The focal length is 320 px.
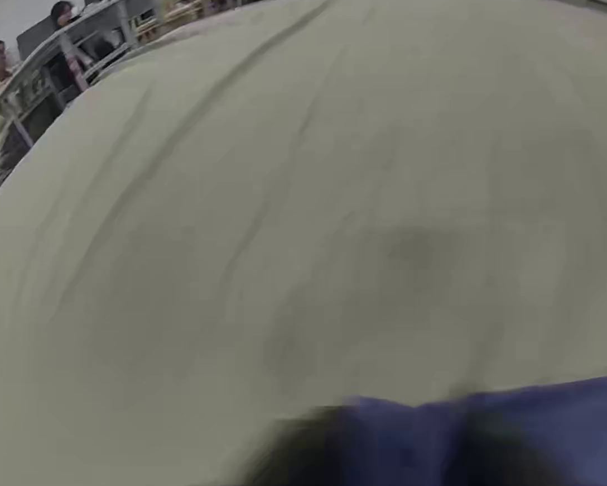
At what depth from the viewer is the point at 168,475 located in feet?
0.38

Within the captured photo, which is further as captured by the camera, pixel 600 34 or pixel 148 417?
pixel 600 34

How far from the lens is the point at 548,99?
0.21 meters

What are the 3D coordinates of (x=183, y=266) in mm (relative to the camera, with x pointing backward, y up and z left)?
(-187, -13, 73)

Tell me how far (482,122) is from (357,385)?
0.20 meters

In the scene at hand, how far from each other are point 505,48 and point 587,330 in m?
0.36

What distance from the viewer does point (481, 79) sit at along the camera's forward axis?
24.5 cm

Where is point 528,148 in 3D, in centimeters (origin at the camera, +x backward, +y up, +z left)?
(-17.5, 7.0, -14.9)

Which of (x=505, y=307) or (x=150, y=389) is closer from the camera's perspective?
(x=505, y=307)

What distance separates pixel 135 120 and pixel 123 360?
13.52 inches

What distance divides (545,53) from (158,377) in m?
0.50

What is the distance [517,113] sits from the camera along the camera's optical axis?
0.662 ft

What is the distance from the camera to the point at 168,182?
0.25m

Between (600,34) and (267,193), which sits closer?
(267,193)

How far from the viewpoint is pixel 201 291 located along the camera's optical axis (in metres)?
0.17

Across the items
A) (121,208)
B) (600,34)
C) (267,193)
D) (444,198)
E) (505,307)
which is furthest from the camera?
(600,34)

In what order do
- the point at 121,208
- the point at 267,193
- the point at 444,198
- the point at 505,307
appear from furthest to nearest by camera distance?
the point at 121,208 → the point at 267,193 → the point at 444,198 → the point at 505,307

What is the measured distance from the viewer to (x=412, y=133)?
20.8 centimetres

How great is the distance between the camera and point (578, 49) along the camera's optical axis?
284 millimetres

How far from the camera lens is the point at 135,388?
14.8 centimetres

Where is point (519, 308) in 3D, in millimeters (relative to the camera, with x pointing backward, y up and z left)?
(-116, -28, -95)

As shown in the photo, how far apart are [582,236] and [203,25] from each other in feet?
3.32

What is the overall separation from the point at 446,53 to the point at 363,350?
33.8cm
